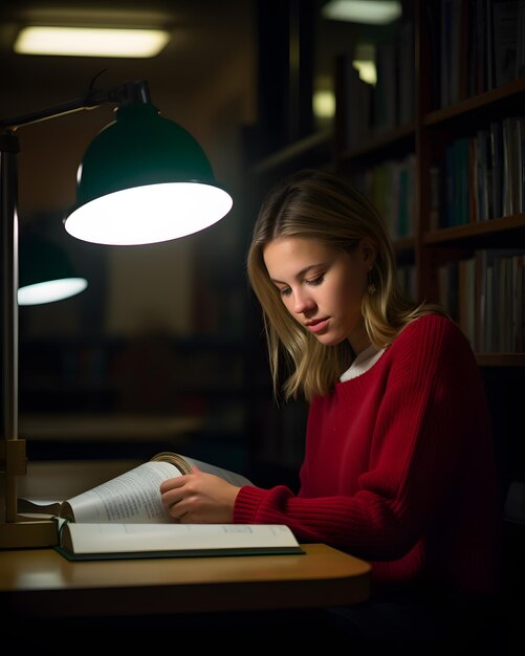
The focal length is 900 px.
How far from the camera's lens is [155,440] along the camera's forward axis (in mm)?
4766

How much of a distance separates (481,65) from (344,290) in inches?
34.0

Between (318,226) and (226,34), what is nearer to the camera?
(318,226)

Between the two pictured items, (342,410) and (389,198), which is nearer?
(342,410)

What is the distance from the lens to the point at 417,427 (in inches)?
48.1

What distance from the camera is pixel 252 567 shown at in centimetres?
98

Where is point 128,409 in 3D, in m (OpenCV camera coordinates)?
(-0.71, 0.43, 4.79)

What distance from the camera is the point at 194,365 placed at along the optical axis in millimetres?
4875

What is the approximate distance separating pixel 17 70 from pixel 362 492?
166 inches

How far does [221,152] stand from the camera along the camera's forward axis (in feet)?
16.0

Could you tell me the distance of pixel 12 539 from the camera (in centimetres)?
113

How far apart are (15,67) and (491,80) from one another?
3425 mm

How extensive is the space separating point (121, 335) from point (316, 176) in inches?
134

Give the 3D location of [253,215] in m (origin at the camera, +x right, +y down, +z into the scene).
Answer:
(-0.04, -0.44, 3.47)

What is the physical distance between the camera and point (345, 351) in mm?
1696

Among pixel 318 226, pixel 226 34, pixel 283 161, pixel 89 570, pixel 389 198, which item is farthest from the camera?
pixel 226 34

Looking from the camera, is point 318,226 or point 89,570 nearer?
point 89,570

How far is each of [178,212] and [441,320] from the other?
18.0 inches

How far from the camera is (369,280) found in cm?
157

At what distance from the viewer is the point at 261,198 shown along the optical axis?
11.6ft

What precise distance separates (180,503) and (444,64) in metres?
1.48

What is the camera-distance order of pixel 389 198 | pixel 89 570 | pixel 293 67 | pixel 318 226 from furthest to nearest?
pixel 293 67 → pixel 389 198 → pixel 318 226 → pixel 89 570

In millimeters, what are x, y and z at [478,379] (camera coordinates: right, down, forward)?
(323, 78, 1344)
